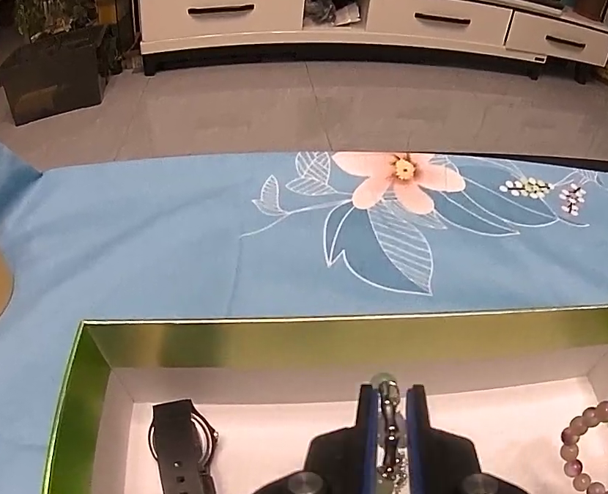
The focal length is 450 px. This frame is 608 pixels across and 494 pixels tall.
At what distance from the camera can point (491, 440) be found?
20.6 cm

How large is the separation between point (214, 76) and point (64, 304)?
1.48 metres

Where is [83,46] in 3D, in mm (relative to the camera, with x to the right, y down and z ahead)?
(-783, -683, 1303)

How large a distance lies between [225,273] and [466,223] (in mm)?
186

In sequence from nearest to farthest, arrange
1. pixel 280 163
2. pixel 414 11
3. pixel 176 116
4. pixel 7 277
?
pixel 7 277 < pixel 280 163 < pixel 176 116 < pixel 414 11

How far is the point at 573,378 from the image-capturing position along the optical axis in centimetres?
22.9

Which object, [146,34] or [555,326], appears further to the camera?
[146,34]

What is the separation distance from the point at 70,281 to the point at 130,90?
1459 mm

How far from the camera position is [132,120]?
1.36m

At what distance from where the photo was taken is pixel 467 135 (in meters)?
1.36

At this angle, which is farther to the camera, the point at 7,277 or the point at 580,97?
the point at 580,97

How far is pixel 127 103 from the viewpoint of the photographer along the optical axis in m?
1.44

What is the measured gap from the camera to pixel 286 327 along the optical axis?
178 millimetres

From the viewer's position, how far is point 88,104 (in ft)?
4.73

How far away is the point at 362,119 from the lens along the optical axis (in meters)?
1.38

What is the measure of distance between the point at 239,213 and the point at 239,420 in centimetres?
16.5

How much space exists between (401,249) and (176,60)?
5.228 feet

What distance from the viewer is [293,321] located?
17.6 cm

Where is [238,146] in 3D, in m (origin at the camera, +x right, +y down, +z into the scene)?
(-0.191, -0.282, 1.251)

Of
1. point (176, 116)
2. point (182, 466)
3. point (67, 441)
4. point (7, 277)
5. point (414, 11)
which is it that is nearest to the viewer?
point (67, 441)

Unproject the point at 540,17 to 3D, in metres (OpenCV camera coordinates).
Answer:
(0.941, -1.003, 1.538)

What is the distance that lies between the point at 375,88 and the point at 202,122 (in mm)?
631
